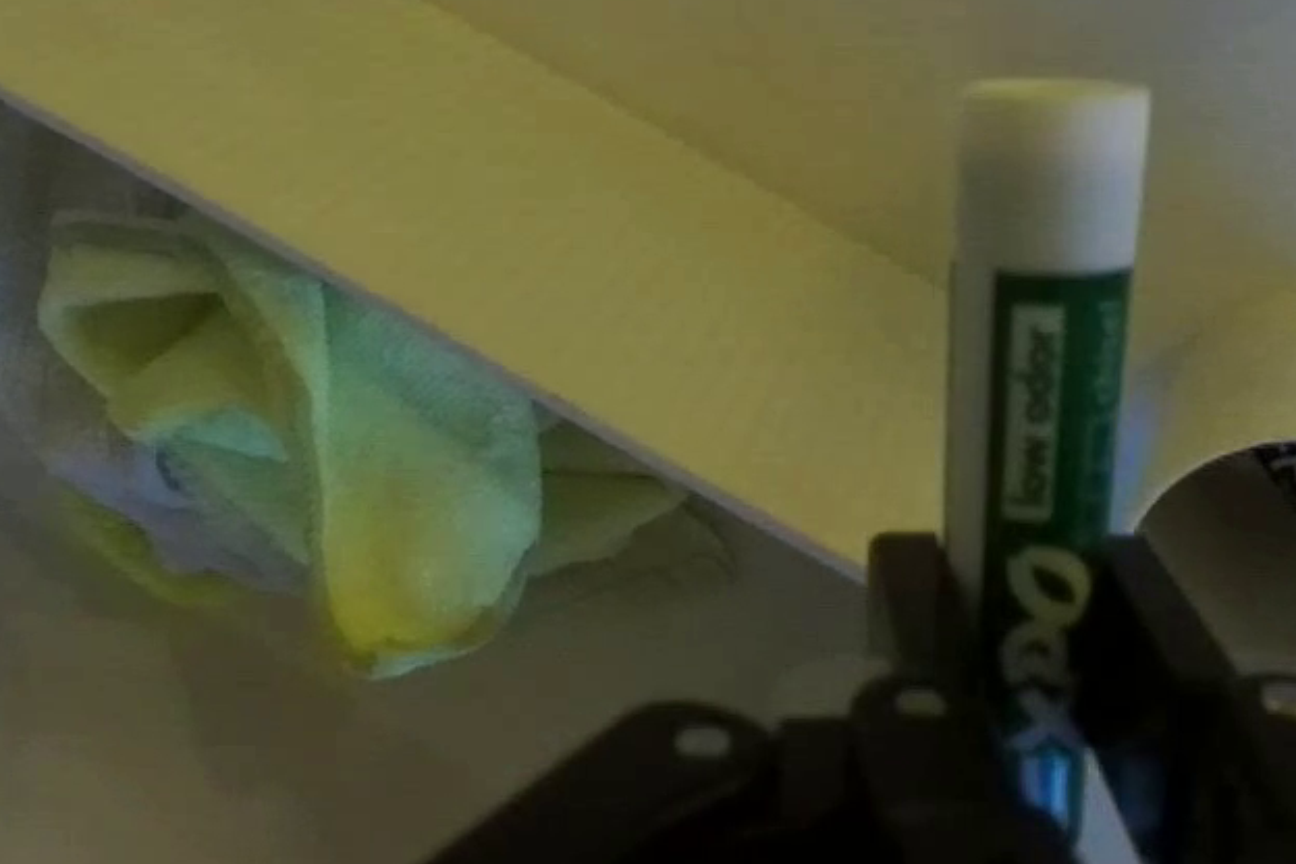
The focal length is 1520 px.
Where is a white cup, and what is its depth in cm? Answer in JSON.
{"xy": [1292, 370], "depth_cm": 35.2}
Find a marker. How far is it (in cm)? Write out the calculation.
Location: (1054, 131)
Edges: (1003, 717), (1057, 80)
Span in pixels = √((1057 − 1003)² + (717 − 80)²) = 639 px
Actual span ≈ 6.6 cm
Distance from the camera = focal length × actual span / span in pixels = 1520 × 6.6 / 639 = 15.7 cm
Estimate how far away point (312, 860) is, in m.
0.54
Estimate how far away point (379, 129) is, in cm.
35.0
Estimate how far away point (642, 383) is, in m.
0.32
